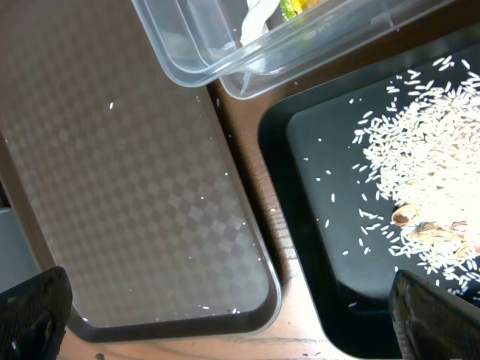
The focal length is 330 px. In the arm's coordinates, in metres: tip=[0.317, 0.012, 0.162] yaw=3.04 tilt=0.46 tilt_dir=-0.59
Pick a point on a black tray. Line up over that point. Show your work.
Black tray: pixel (310, 123)
Where the gripper would land: (316, 182)
Gap right in the image: about -0.007 m
Gap up in the image: about 0.045 m
Image right, in the arm's axes = (cos(yaw), sin(yaw)) = (cos(3.04), sin(3.04)) = (-0.995, 0.101)
Image up, in the arm's axes = (-sin(yaw), cos(yaw)) = (-0.101, -0.995)
Move = gap right * image right + gap up * image up = -0.007 * (-0.995, 0.101) + 0.045 * (-0.101, -0.995) = (0.002, -0.045) m
New position = tip + move = (0.317, 0.012) + (0.002, -0.045) = (0.319, -0.033) m
Length of the move = sqrt(0.002^2 + (-0.045)^2) = 0.045 m
Lined up before the move (within 0.02 m)? 0.045 >= 0.02, so no
